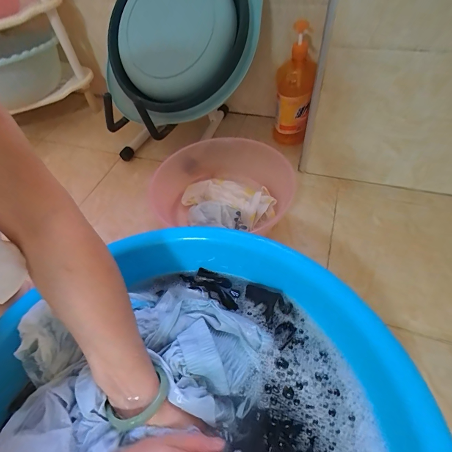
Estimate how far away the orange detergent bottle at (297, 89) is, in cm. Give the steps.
Endpoints: (305, 19), (283, 144)
Real span ≈ 32.0 cm
Span in pixels = √((305 - 283)² + (144 - 19)²) = 127 px
Focal length ≈ 280 px
Depth = focal length × real span / span in pixels = 280 × 32.0 / 127 = 70.6 cm
